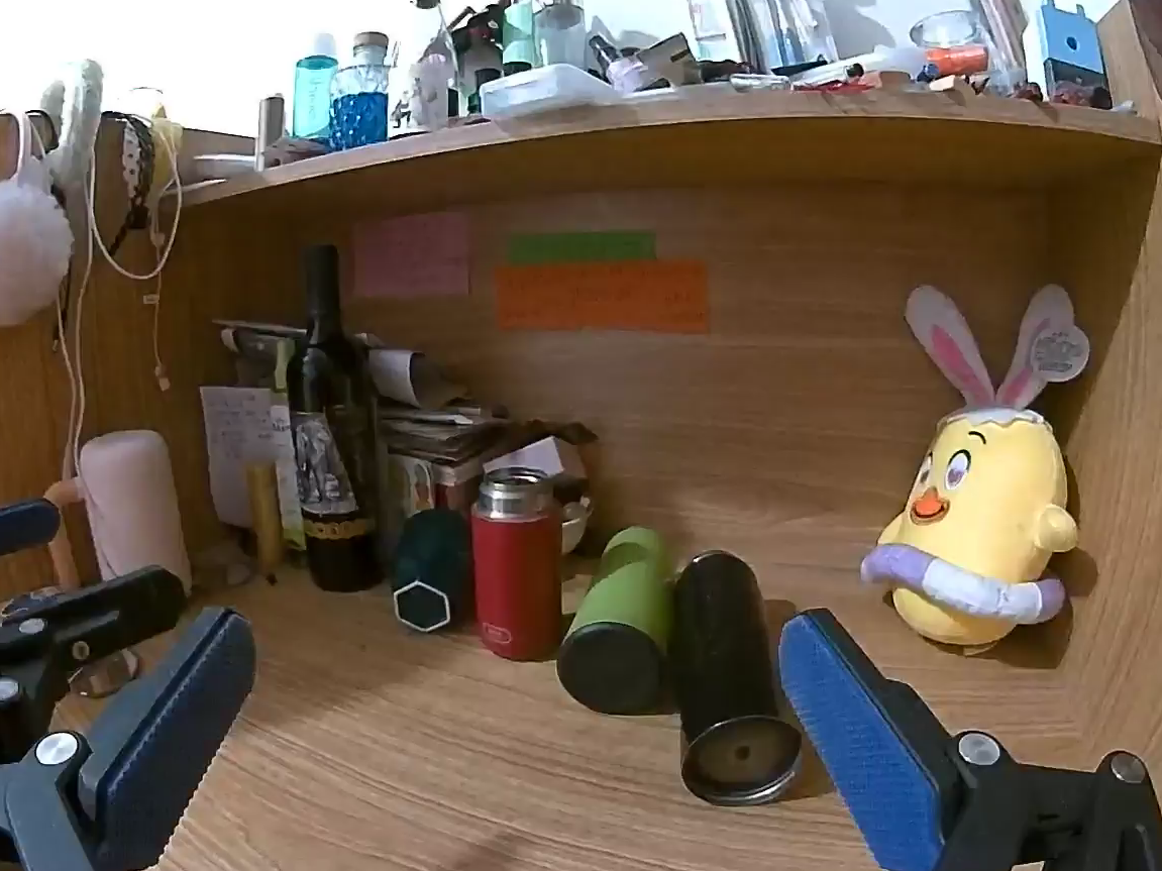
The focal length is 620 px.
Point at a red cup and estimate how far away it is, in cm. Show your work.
Location: (513, 516)
Endpoints: (473, 564), (559, 564)
Apparent size = 559 − 473 = 86 px
Real size ≈ 5.8 cm
Distance = focal length × real size / apparent size = 620 × 5.8 / 86 = 41.8 cm
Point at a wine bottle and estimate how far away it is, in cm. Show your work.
Location: (327, 378)
Endpoints: (291, 422), (373, 414)
Apparent size = √((373 − 291)² + (422 − 414)²) = 82 px
Real size ≈ 7.0 cm
Distance = focal length × real size / apparent size = 620 × 7.0 / 82 = 52.9 cm
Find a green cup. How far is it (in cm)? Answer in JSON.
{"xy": [614, 652], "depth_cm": 34.5}
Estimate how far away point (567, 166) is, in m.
0.423
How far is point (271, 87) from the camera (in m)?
0.702
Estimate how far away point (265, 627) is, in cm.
46.0
